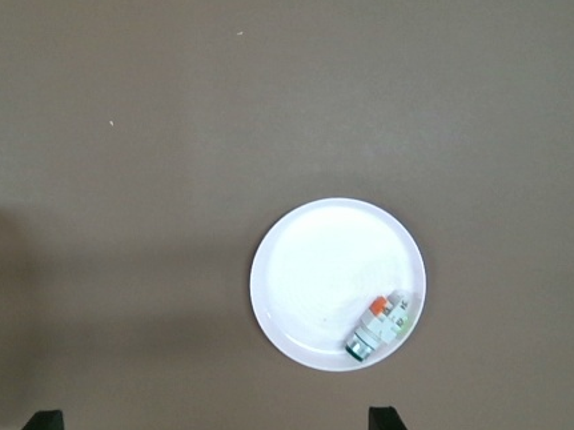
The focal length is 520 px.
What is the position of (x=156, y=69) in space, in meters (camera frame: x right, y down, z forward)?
(-0.140, -0.155, 0.545)

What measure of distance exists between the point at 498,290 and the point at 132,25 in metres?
0.48

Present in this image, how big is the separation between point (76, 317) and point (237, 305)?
0.18m

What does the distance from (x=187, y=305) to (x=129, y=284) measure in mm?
68

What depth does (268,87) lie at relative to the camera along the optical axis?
1.802 ft

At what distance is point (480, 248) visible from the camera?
0.56 meters

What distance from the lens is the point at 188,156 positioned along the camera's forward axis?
0.55 m

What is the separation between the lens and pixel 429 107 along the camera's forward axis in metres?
0.56

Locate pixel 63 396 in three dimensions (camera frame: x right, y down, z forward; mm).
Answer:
(-254, 206, 561)

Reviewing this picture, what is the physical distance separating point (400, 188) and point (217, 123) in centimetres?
20.6

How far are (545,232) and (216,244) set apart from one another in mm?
352

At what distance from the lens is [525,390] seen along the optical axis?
57.5 cm

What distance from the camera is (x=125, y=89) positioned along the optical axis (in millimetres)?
545

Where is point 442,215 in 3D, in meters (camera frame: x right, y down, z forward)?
(0.165, 0.000, 0.562)

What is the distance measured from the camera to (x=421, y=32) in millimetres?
551

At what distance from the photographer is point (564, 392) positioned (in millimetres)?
576

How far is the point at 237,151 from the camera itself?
0.55m

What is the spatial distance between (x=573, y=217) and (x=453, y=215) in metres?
0.13
